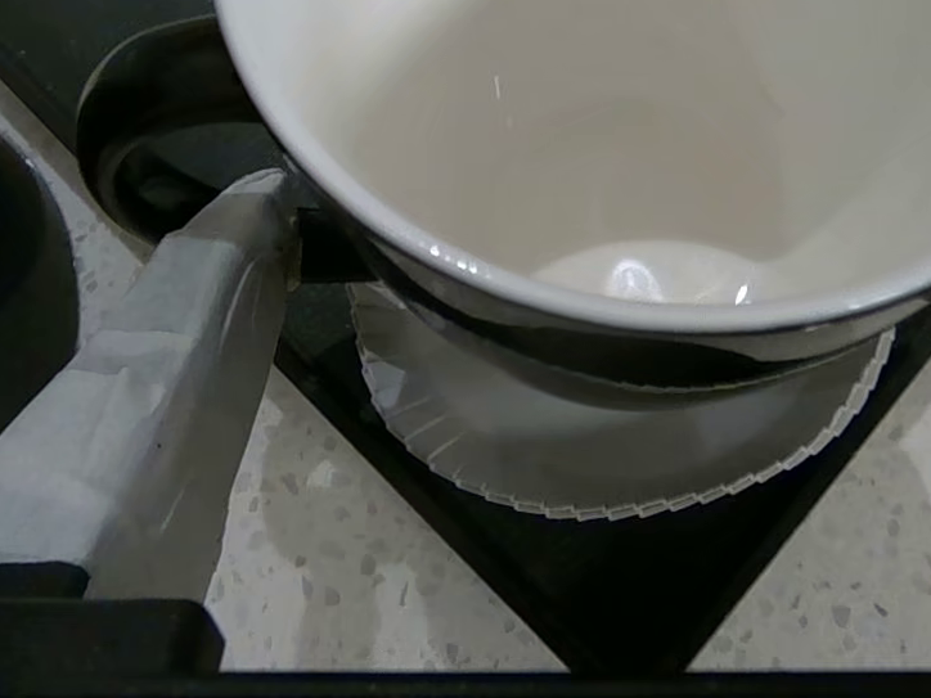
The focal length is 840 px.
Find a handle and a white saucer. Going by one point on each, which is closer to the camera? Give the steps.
Handle: at (161, 89), depth ≈ 9.6 cm
White saucer: at (561, 458), depth ≈ 15.1 cm
Comparison: 9.6 < 15.1
Closer: handle
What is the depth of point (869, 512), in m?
0.158
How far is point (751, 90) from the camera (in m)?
0.134
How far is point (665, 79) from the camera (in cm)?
14.0
